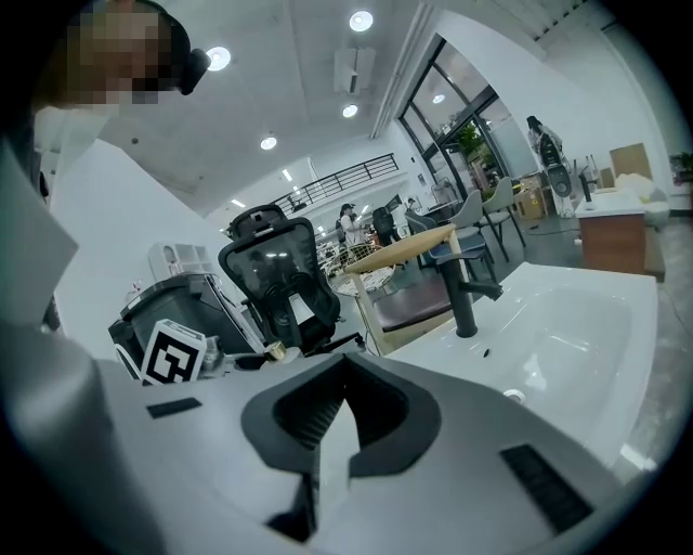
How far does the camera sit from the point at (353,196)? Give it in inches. approximately 203.8 in
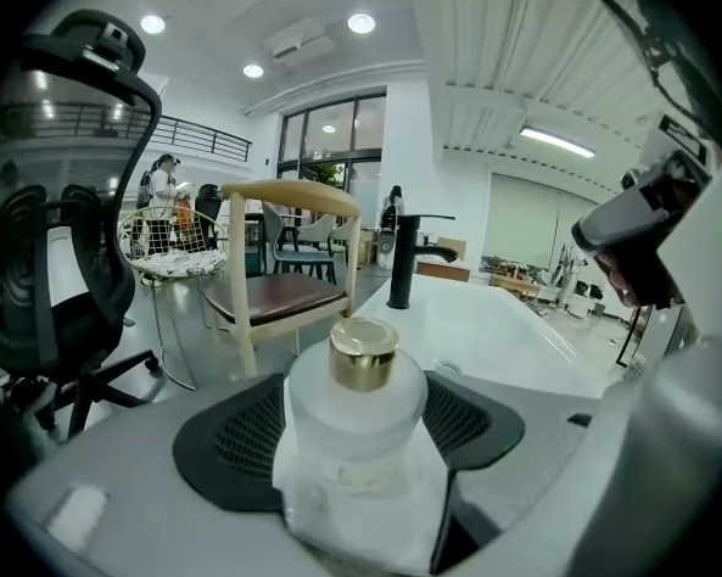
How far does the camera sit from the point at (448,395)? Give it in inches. approximately 2.5 in
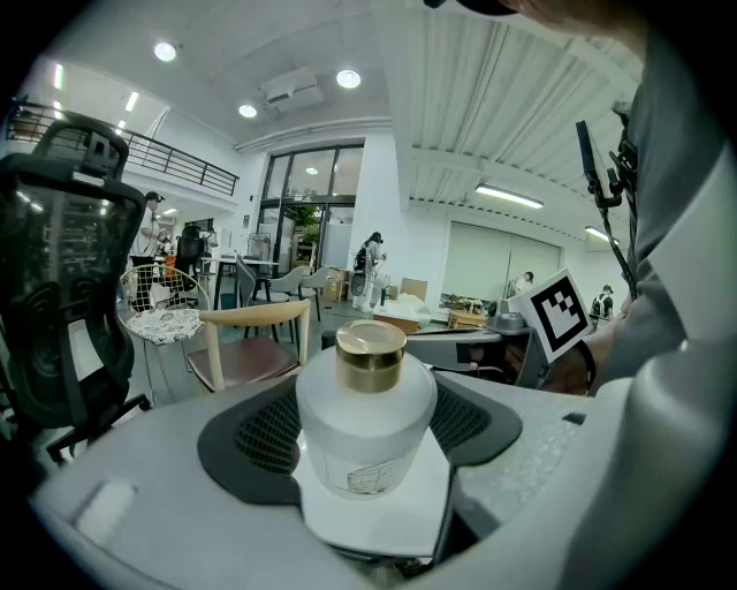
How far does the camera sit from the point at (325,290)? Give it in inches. approximately 147.0 in
